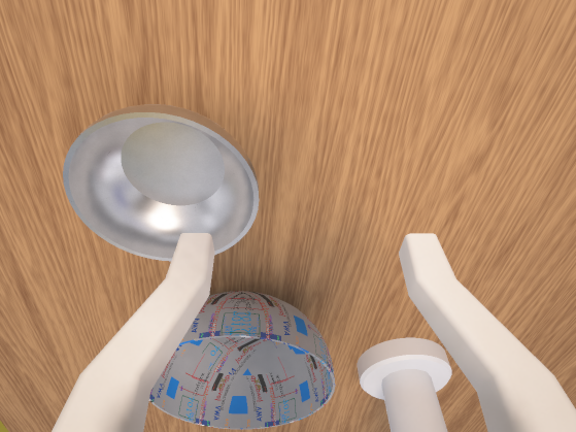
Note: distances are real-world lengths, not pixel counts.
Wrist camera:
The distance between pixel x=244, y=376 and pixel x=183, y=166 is 23.9cm.
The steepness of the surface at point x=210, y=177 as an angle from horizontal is 0°.
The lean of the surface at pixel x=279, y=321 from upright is 8°.
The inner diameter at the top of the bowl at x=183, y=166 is 10.4cm.
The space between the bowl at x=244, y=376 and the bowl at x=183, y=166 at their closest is 4.9cm.
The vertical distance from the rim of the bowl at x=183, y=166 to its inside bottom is 3.0cm.
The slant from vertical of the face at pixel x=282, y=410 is 4°.
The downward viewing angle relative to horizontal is 47°.
